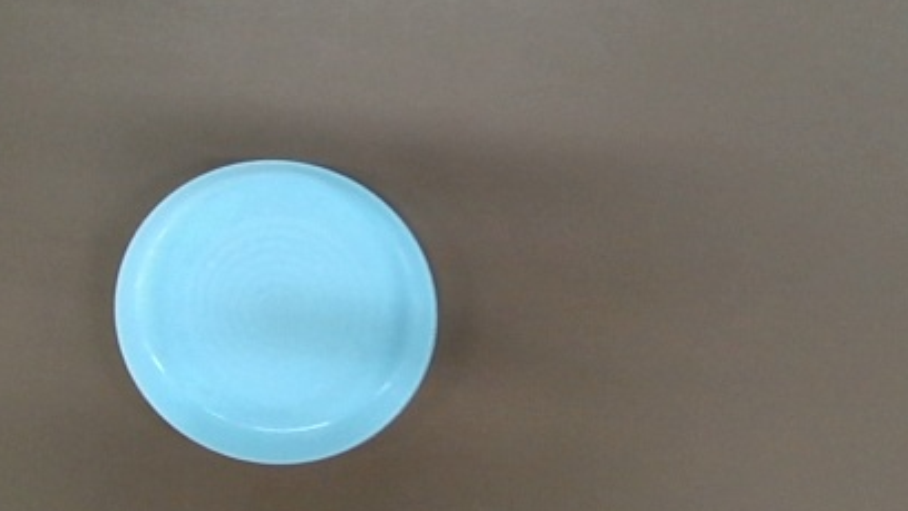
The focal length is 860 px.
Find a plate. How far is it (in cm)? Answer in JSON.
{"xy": [276, 296], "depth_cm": 50.5}
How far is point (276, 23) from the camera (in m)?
0.47
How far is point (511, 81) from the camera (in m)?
0.47
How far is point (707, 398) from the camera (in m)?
0.53
